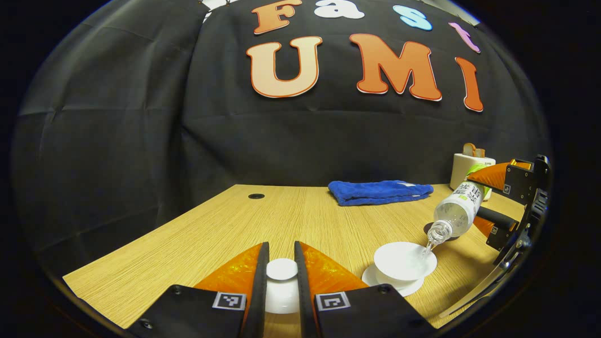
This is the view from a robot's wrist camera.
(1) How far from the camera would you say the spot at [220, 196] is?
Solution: 64 centimeters
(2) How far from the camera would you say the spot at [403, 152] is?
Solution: 70 centimeters
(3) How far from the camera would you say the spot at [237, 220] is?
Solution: 44 centimeters
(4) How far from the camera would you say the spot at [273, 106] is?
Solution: 73 centimeters
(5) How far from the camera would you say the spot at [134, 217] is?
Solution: 40 centimeters
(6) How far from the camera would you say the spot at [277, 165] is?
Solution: 79 centimeters
